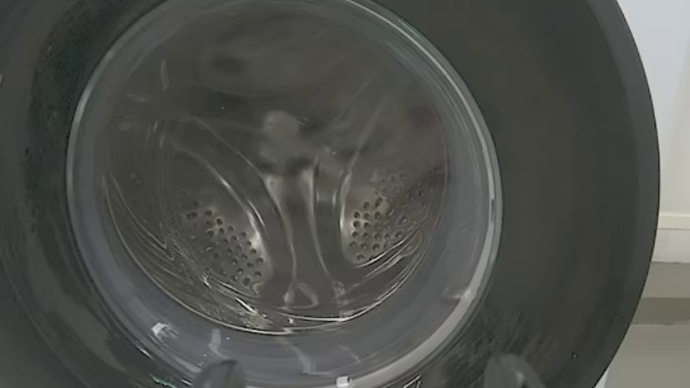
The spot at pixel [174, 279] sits 20.4in from the camera.
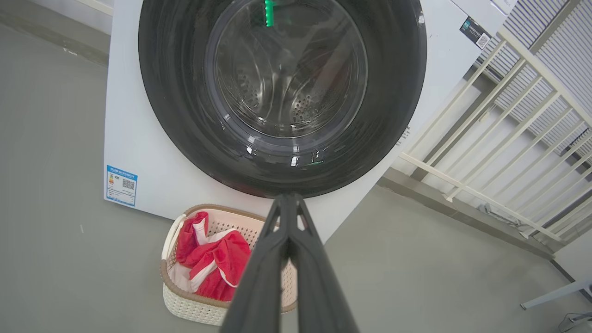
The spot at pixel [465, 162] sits 67.4in from the camera.
